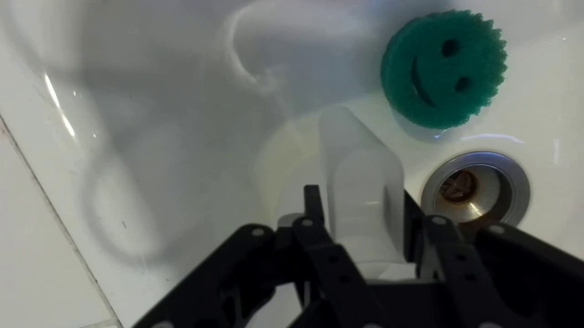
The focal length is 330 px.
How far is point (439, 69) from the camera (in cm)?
28.3
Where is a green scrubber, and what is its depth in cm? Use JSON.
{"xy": [443, 65], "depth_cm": 28.2}
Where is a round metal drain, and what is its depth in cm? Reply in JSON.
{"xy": [477, 192], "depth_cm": 38.5}
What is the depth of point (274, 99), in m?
0.333
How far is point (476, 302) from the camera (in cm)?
7.8
